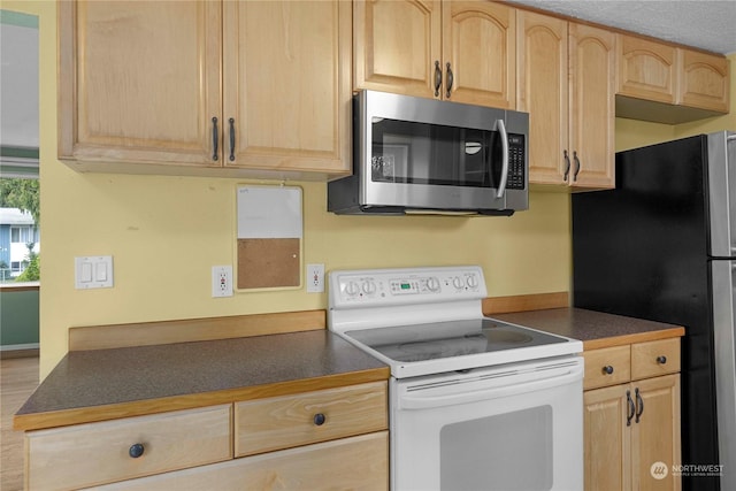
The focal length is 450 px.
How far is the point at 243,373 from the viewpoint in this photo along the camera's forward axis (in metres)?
1.27

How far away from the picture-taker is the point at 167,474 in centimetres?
109

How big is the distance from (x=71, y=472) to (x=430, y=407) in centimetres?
91

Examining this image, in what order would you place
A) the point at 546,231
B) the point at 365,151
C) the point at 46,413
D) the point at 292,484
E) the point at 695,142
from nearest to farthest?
1. the point at 46,413
2. the point at 292,484
3. the point at 365,151
4. the point at 695,142
5. the point at 546,231

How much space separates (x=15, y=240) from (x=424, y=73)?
5.56 m

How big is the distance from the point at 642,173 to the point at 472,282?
905 mm

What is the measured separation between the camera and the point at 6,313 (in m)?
5.09

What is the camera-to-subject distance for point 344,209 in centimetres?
171

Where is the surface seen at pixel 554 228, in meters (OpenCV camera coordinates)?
(0.98, -0.09, 2.36)

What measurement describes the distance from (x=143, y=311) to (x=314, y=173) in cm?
78

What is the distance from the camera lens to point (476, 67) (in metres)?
1.75

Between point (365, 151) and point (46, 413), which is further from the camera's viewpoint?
point (365, 151)

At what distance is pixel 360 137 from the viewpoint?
4.93ft

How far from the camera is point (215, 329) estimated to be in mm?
1678

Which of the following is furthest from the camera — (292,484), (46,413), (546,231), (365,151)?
(546,231)

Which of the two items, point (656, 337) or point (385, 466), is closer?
point (385, 466)

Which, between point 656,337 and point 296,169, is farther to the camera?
point 656,337

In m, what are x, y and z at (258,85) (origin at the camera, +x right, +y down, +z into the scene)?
(-0.35, -0.51, 1.43)

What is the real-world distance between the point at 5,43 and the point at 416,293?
8.26ft

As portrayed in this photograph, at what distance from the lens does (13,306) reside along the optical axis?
512 cm

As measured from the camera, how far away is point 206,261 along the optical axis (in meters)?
1.68

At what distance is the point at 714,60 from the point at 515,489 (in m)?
2.32

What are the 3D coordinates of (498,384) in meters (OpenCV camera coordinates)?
(0.42, 0.45, 1.44)
